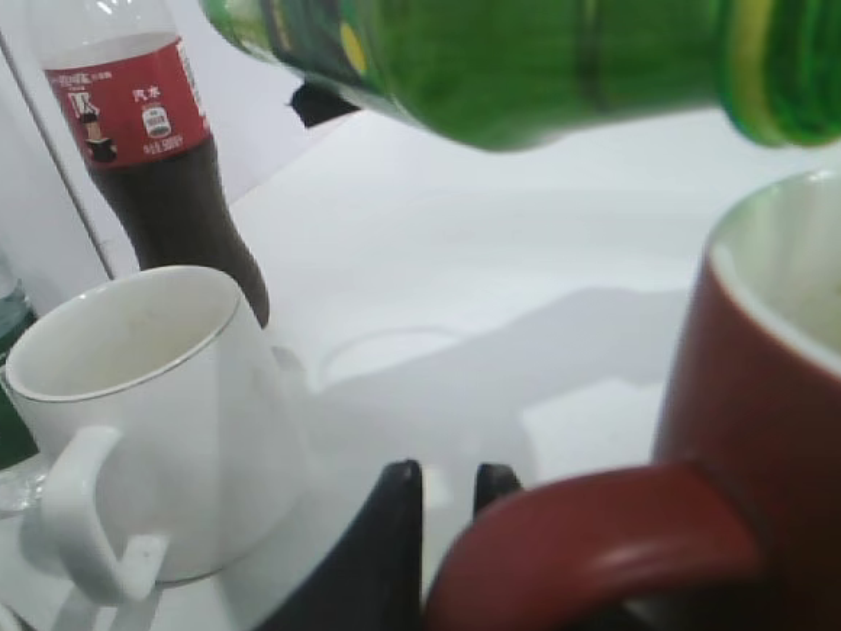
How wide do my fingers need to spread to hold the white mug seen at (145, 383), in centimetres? 7.6 centimetres.
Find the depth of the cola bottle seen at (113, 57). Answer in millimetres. 292 millimetres.
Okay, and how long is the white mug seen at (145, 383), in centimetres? 11.3 centimetres.
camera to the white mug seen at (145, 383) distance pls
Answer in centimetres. 21.4 centimetres.
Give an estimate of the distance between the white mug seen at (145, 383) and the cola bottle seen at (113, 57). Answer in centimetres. 15.4 centimetres.
